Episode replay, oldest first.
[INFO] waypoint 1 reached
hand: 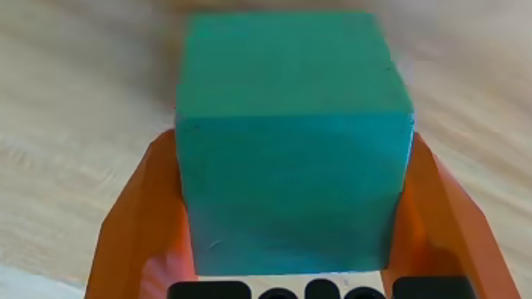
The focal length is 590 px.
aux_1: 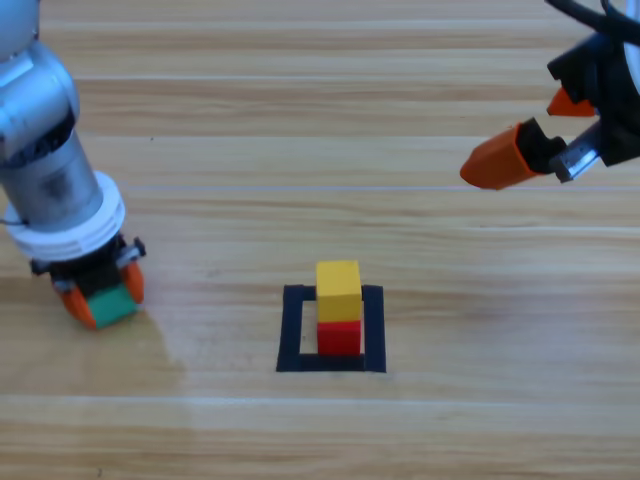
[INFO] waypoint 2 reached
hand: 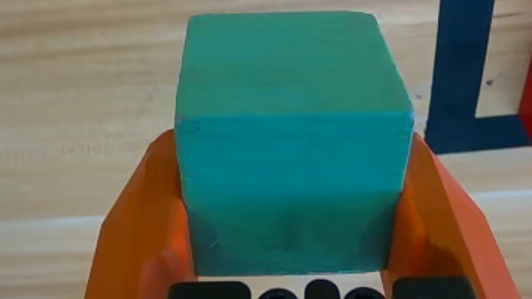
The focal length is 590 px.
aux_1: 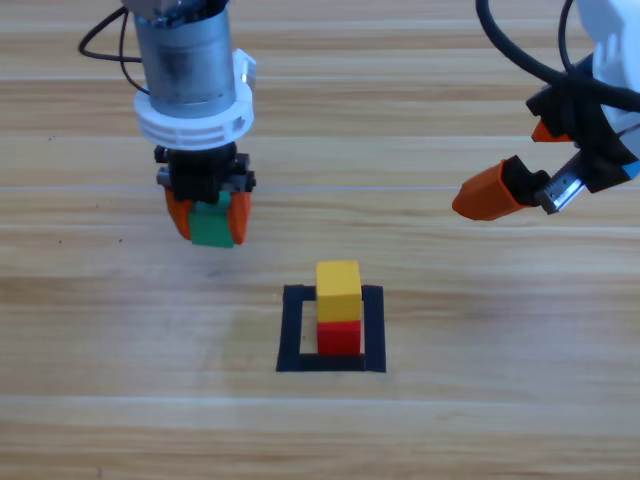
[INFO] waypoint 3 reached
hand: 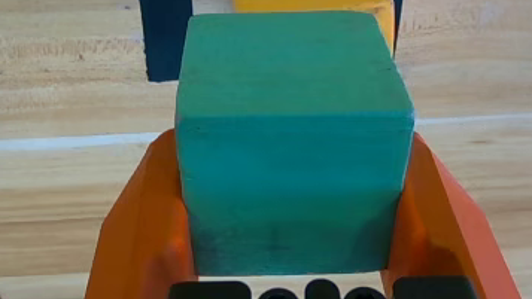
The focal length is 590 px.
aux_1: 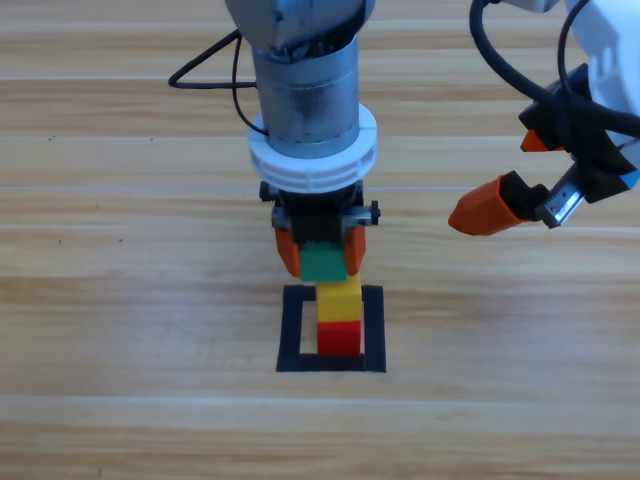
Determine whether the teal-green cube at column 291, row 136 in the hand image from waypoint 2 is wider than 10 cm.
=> no
